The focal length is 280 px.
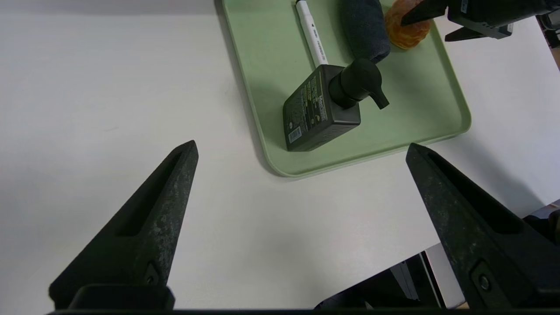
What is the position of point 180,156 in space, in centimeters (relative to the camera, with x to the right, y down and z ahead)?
(-3.9, -0.1, 11.0)

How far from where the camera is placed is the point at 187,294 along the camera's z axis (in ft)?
0.883

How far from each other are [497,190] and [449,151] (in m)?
0.118

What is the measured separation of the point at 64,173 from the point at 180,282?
0.484 ft

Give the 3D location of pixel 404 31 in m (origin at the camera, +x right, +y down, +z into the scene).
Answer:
(0.193, -0.198, 0.434)

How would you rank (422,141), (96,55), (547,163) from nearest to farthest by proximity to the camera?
(96,55) → (422,141) → (547,163)

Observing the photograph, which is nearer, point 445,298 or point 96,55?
point 96,55

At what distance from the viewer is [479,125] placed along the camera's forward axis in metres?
0.495

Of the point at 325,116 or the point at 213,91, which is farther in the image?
the point at 213,91

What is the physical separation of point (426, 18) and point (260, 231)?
1.207 feet

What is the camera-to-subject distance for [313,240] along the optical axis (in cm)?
32.9

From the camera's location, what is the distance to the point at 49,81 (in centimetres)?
27.0

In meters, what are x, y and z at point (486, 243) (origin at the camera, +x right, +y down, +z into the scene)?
(0.057, 0.023, 0.077)

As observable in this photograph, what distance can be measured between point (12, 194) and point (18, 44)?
144 millimetres

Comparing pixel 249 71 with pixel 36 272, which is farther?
pixel 249 71

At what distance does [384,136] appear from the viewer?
0.404m

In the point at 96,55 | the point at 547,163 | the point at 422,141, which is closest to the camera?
the point at 96,55

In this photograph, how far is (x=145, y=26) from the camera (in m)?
0.318

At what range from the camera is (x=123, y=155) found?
0.911 ft

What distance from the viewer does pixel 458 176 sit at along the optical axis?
98 millimetres

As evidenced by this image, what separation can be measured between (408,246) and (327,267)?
0.128m

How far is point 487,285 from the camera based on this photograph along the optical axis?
7.7 cm

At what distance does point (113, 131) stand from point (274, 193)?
180mm
